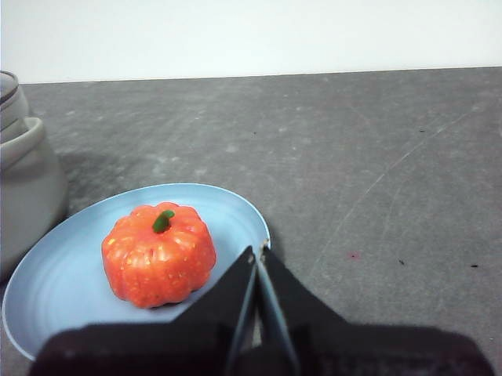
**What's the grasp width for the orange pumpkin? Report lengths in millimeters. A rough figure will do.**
Looks like 74 mm.

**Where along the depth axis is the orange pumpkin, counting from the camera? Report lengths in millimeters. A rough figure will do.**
I'd say 235 mm.

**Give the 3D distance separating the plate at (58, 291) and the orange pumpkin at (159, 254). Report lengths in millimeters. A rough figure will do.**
roughly 111 mm

